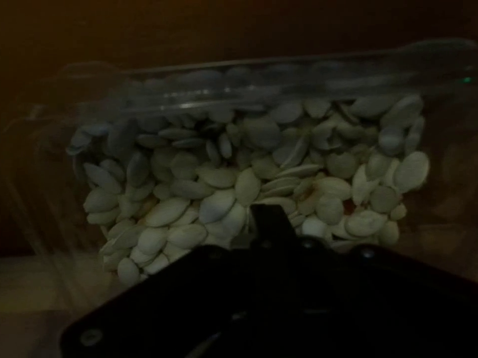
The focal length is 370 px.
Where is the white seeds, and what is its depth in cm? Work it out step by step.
Position in the image: (217, 205)
Opposite edges: (199, 217), (234, 195)
Size in the image = √((234 − 199)² + (217 − 195)²) = 41 px
True size ≈ 2.0 cm
Depth = focal length × true size / size in the image = 370 × 2.0 / 41 = 18.0 cm
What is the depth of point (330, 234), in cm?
17.7
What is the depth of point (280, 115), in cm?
15.2
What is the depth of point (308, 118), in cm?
15.4
